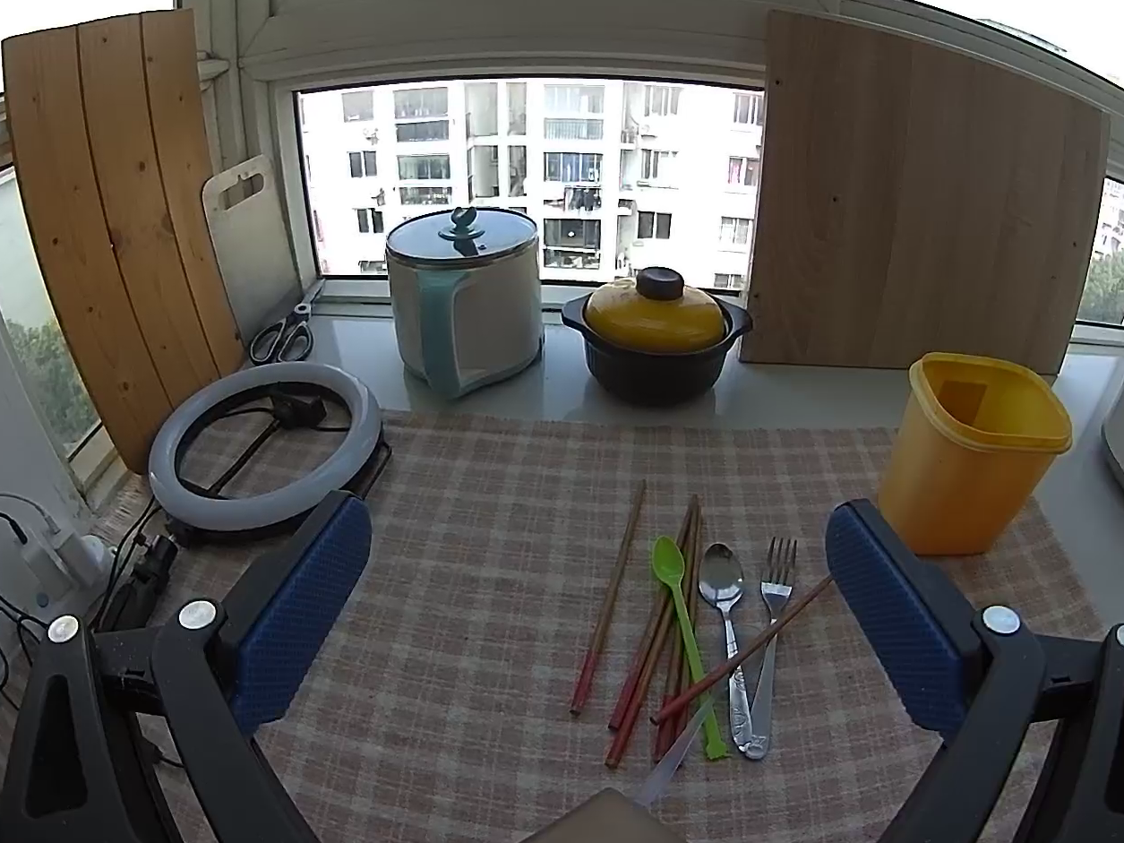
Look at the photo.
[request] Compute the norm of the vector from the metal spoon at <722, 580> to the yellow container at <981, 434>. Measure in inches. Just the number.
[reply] 8.5
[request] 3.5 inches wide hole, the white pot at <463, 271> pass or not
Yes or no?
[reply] no
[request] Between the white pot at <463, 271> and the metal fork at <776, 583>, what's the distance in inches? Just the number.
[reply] 15.0
